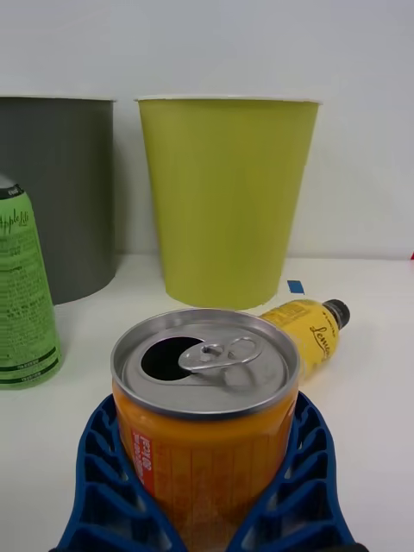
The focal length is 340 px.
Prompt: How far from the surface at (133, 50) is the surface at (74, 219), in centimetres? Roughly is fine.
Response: 24

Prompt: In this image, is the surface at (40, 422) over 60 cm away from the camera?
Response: No.

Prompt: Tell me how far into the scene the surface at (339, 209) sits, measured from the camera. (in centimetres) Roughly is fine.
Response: 52

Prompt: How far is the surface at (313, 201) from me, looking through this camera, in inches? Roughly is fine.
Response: 20

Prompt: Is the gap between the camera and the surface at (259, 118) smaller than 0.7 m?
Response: Yes.

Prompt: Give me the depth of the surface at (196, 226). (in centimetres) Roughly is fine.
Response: 36

